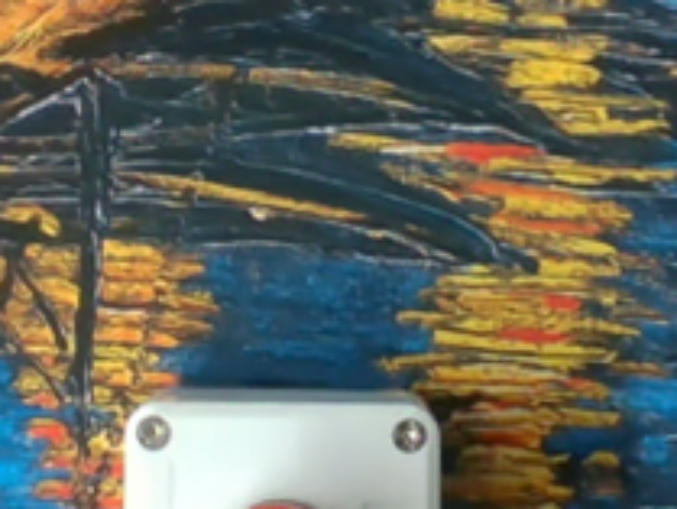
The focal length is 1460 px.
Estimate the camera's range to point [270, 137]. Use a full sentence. From the viewpoint of this photo, point [270, 137] is 14.5 in away.
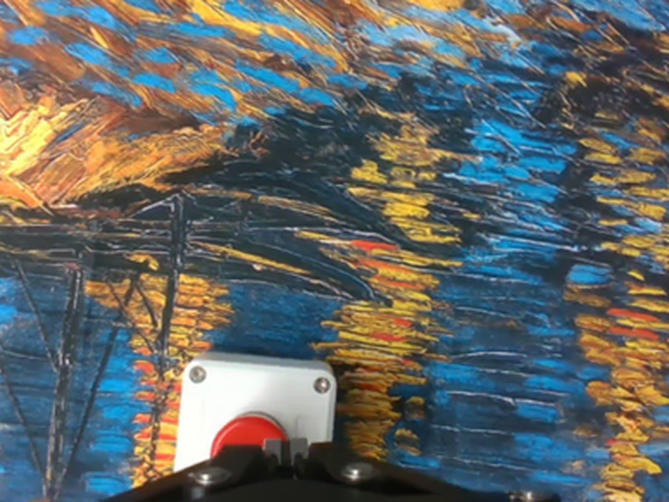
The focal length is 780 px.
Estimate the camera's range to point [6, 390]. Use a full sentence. From the viewpoint of this photo, point [6, 390] is 15.3 in away.
